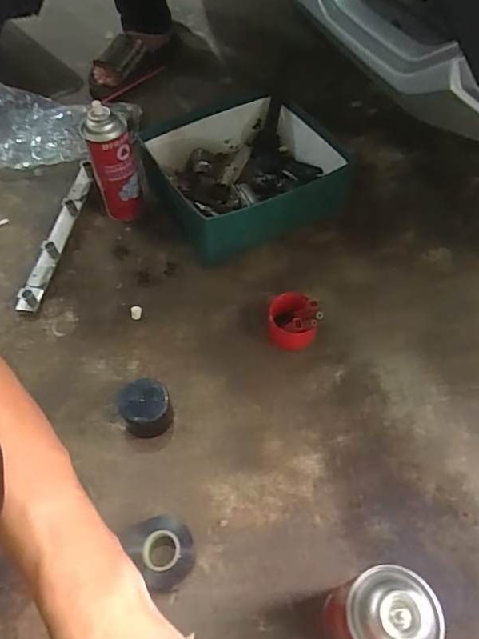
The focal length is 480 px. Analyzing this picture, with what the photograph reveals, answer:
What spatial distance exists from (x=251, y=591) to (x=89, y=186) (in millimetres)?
640

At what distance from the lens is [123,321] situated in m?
0.696

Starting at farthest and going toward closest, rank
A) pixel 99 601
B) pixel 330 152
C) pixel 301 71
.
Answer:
pixel 301 71, pixel 330 152, pixel 99 601

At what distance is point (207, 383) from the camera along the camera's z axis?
638 millimetres

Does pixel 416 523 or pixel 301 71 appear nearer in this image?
pixel 416 523

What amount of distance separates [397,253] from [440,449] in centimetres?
31.1

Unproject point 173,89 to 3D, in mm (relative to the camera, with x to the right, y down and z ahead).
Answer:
(-141, -492, 1017)

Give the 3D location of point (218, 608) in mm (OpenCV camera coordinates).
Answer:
(-21, 294, 499)

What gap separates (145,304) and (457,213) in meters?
0.537

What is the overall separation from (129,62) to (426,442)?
895 millimetres

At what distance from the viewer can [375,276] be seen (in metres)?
0.732

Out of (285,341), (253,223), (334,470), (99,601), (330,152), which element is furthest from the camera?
(330,152)

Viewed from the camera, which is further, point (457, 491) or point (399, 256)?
point (399, 256)

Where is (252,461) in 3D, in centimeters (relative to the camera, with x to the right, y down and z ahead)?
(1.5, 17.0, 57.9)

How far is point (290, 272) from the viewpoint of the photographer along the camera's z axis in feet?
2.394

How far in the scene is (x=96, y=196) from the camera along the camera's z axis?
0.796m

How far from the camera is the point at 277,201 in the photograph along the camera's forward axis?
0.684 meters

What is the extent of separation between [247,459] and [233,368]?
0.412 ft

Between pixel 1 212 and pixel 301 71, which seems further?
pixel 301 71

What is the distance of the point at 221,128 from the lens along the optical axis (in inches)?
32.64

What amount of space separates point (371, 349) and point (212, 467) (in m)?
0.270

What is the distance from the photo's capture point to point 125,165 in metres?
0.724

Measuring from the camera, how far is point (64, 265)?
758 mm
